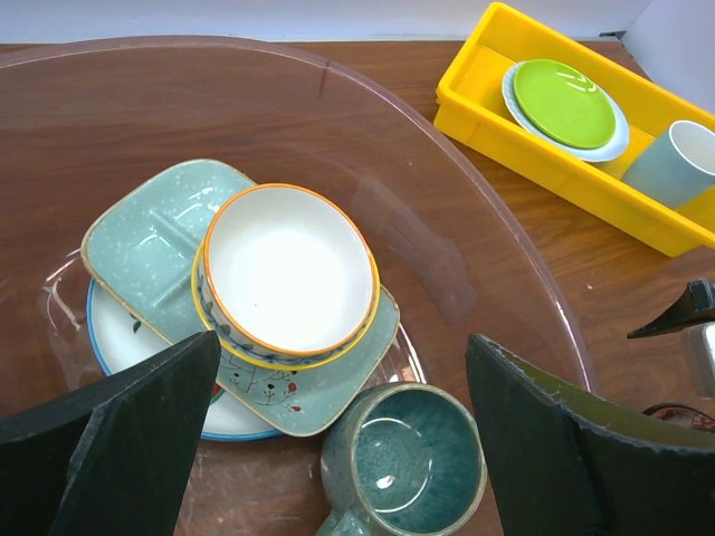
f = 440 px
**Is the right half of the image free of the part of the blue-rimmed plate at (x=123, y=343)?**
yes

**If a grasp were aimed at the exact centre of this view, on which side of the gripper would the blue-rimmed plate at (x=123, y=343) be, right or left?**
left

